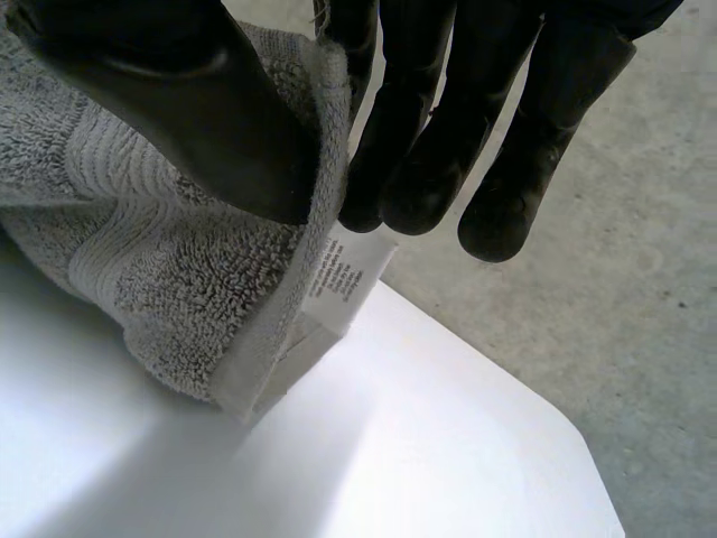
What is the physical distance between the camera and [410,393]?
400 millimetres

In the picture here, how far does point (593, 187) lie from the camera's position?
0.56m

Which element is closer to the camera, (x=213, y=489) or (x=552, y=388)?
(x=213, y=489)

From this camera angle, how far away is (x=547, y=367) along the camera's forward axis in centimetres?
61.8

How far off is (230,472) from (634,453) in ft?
2.03

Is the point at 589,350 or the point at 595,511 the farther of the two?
the point at 589,350

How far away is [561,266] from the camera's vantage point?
586 millimetres

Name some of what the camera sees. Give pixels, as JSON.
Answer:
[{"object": "white label", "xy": [342, 275]}]

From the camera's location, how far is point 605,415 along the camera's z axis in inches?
24.04

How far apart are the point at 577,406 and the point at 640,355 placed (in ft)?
0.35

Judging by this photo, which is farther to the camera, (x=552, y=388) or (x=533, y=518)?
(x=552, y=388)

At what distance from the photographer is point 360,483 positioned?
0.27m

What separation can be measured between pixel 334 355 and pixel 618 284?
41.4 cm

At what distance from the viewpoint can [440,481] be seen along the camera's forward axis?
31.1cm

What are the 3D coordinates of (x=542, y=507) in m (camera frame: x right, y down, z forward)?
(0.157, 0.202, 0.365)

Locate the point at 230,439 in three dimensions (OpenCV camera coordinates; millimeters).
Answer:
(-67, 95, 238)

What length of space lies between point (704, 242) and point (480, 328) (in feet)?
0.96

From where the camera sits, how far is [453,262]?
24.46 inches
